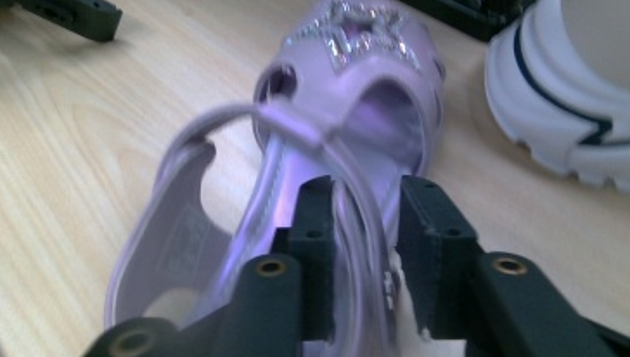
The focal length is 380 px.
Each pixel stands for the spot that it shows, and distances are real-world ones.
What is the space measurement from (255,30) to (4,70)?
5.31 inches

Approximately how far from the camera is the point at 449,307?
0.07 m

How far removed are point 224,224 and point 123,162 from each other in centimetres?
6.0

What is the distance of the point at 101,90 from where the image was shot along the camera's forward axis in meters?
0.19

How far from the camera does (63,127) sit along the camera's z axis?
0.600 ft

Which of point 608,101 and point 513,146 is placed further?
point 513,146

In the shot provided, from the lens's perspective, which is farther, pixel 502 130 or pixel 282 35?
pixel 282 35

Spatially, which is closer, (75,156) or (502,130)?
(502,130)

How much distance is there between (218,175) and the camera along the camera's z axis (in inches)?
6.29

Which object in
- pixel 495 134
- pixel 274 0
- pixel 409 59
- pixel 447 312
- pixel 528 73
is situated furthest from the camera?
pixel 274 0

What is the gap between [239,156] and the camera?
0.539 feet

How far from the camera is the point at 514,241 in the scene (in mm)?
133

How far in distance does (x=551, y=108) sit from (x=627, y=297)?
6.9 cm

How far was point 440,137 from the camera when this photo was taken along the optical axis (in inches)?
6.30

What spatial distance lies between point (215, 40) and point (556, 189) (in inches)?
7.04

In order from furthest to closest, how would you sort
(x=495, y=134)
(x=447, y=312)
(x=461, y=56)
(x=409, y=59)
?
(x=461, y=56)
(x=495, y=134)
(x=409, y=59)
(x=447, y=312)

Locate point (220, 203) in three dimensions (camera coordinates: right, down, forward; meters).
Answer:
(-0.038, 0.010, 0.153)

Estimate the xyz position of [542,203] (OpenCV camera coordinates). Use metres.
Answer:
(0.087, 0.010, 0.140)

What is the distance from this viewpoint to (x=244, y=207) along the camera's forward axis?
151 mm

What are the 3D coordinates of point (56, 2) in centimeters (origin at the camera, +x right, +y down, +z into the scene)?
(-12.6, -8.6, 19.1)

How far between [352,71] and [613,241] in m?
0.11

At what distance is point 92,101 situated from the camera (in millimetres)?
190
